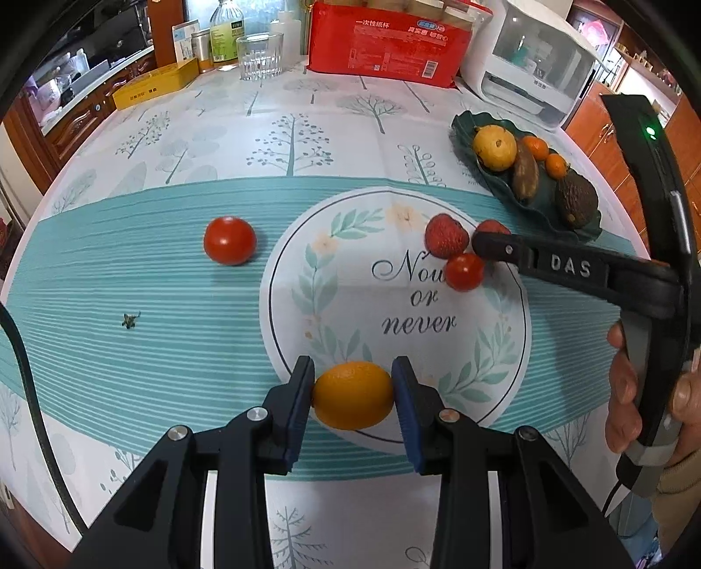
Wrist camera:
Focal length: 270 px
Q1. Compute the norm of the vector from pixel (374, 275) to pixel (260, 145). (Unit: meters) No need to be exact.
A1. 0.19

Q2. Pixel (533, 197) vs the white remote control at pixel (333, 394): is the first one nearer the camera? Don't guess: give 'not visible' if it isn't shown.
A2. not visible

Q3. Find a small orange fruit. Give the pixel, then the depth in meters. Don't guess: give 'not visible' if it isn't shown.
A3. (353, 395), 0.10 m

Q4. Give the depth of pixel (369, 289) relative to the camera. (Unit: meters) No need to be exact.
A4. 0.18

